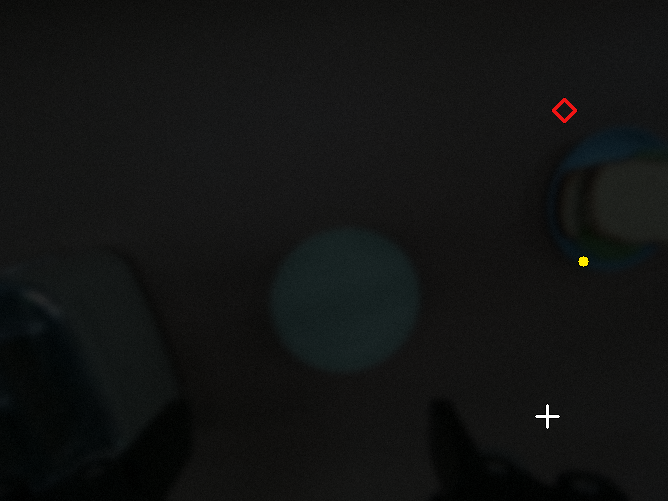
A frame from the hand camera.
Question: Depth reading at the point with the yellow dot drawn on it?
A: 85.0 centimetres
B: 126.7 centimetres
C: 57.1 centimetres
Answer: C

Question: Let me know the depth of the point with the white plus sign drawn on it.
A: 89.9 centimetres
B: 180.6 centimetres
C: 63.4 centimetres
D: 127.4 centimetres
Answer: C

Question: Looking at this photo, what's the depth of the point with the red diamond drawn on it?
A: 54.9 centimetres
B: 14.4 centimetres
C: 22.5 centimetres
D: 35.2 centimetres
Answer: A

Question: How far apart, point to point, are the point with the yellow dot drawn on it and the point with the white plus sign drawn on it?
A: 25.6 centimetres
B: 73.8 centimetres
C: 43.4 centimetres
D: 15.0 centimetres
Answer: A

